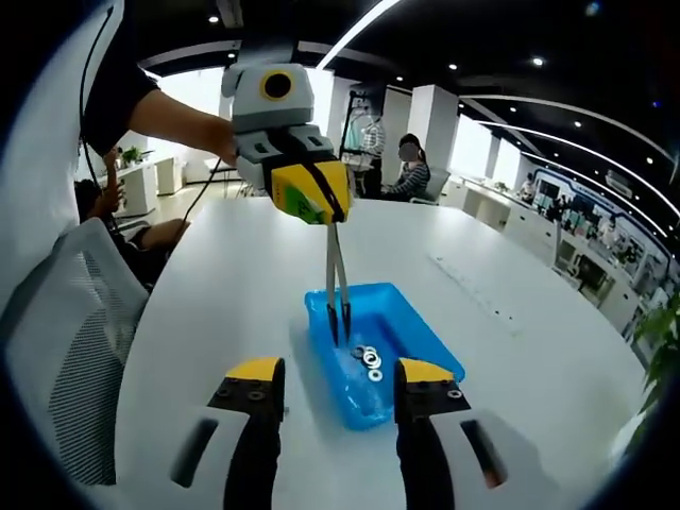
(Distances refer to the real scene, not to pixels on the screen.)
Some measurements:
Measure how far the spot at pixel (448,156) and the spot at pixel (405,162) are from each other. Roughly is fine.
Answer:
9 ft
What is the distance between the spot at pixel (435,141) and the spot at pixel (445,80), measured point to point? Roughly is fine.
Answer:
4 ft
What depth would a depth sensor at the camera report for the spot at pixel (421,135)? Roughly is fine.
Answer:
12 ft
Say the depth of the spot at pixel (405,162). Roughly is fine.
Answer:
7 ft
I'd like to know which is nearer the camera: the spot at pixel (445,80) or the spot at pixel (448,156).
Answer:
the spot at pixel (445,80)
Distance of the spot at pixel (367,328) from the lens? Roughly is fine.
Answer:
1 ft
